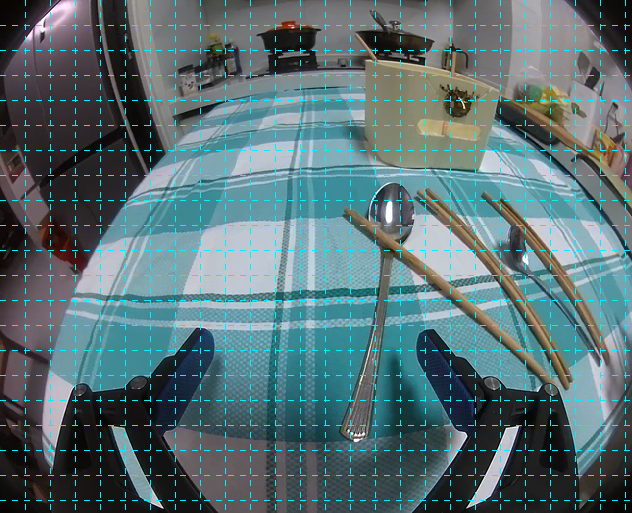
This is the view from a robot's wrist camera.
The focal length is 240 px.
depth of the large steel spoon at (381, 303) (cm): 15.4
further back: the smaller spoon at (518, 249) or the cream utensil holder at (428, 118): cream utensil holder
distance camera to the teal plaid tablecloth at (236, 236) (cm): 20.4
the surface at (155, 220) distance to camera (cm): 23.5
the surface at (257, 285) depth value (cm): 17.1
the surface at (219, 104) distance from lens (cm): 59.2
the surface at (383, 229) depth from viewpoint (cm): 18.6
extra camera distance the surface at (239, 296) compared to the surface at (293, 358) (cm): 3.1
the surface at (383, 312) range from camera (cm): 15.0
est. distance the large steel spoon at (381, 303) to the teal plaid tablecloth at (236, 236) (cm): 13.2
